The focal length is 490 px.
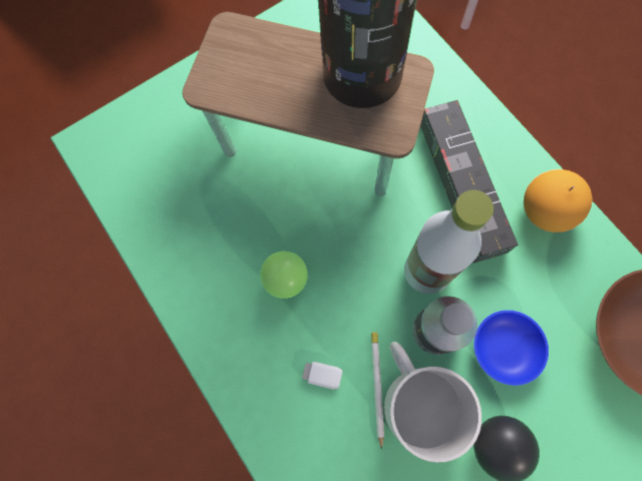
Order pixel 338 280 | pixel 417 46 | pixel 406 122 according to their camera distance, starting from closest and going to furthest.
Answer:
pixel 406 122, pixel 338 280, pixel 417 46

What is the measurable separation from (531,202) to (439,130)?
14.3 centimetres

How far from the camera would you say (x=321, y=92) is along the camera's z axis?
536 mm

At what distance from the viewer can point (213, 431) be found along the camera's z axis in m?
1.34

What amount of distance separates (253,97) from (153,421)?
3.675 ft

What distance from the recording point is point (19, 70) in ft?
5.58

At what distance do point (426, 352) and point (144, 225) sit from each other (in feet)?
1.29

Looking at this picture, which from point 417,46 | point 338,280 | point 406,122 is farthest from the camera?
point 417,46

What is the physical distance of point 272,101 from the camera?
0.54m

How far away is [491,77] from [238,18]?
1.26 metres

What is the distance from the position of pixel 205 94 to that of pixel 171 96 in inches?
7.20

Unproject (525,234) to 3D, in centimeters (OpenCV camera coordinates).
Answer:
(26.0, -0.7, 61.8)

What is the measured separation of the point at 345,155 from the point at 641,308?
0.41m

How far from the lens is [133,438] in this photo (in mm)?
1350

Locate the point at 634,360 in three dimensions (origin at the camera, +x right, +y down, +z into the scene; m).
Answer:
(0.368, 0.140, 0.566)

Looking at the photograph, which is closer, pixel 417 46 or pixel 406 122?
pixel 406 122

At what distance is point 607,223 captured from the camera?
0.62 m

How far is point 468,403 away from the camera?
1.704ft

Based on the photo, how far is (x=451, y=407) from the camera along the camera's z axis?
0.56m

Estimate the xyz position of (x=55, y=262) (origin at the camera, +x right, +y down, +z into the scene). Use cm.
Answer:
(-80.5, 6.5, 150.2)

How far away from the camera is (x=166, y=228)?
643 millimetres
